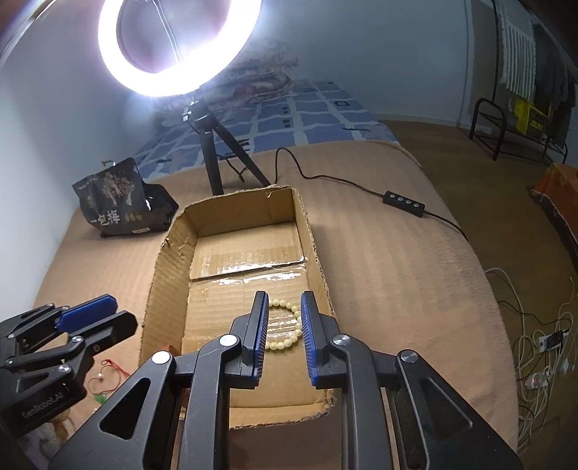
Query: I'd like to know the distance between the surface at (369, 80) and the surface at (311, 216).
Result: 1458 millimeters
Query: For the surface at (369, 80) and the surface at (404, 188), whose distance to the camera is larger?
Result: the surface at (369, 80)
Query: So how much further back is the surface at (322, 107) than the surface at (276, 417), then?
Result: 612 millimeters
